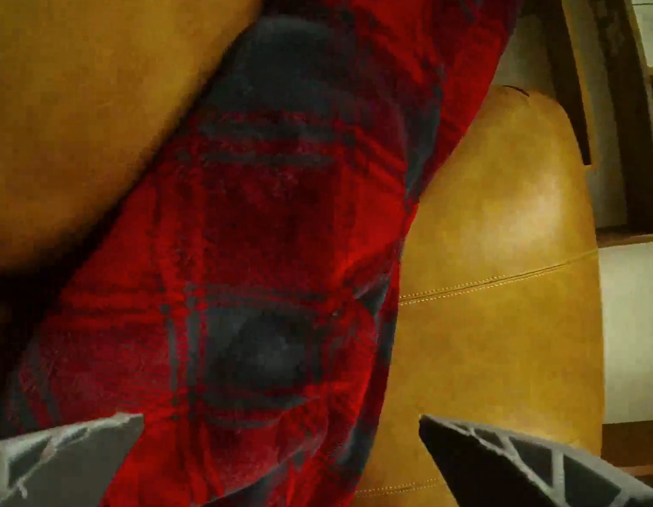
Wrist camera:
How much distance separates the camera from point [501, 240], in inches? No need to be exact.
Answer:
24
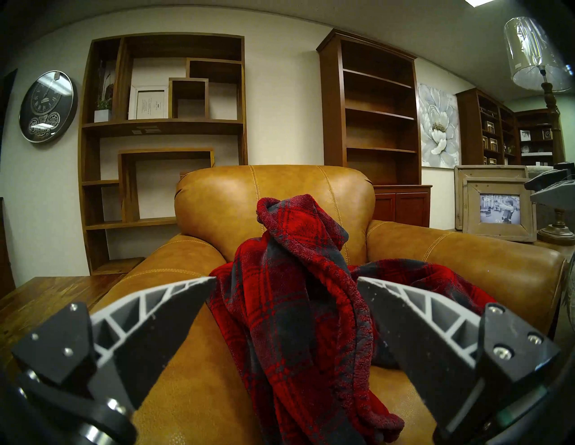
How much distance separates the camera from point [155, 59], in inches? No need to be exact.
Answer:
57
